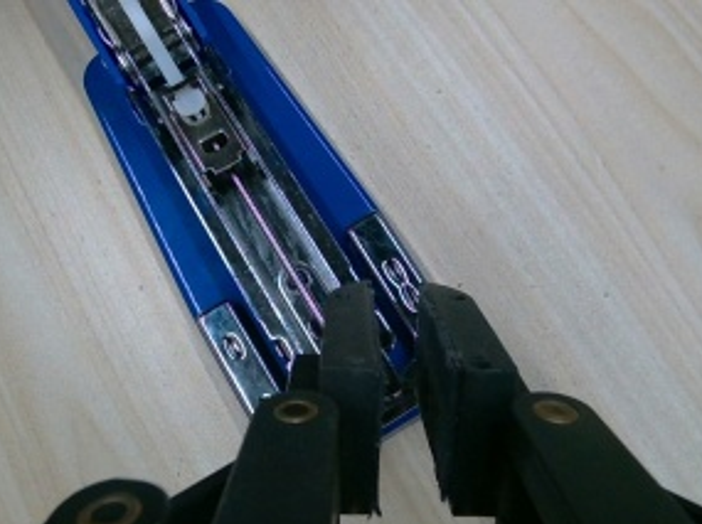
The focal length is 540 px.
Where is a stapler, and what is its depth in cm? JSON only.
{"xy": [272, 230], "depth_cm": 12.7}
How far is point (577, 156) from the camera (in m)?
0.153
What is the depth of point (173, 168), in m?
0.133
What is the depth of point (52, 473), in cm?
14.2
